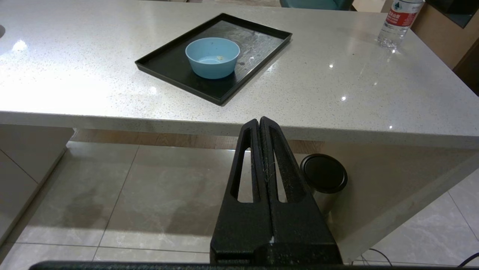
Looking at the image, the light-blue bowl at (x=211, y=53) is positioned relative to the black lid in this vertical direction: up.
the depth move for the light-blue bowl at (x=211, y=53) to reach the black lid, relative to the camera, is farther
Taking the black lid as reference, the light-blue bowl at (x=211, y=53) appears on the left side in the photo.
